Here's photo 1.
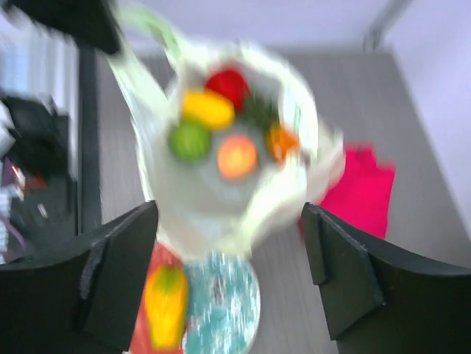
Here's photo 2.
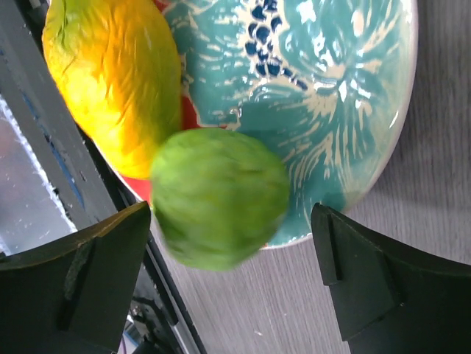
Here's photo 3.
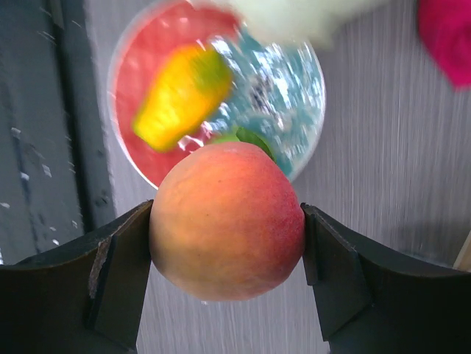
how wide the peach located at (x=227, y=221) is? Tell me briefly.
About 67 millimetres across.
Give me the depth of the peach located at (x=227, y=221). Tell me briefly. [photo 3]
108 millimetres or so.
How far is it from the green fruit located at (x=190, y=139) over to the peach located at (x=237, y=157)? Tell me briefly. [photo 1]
86 millimetres or so.
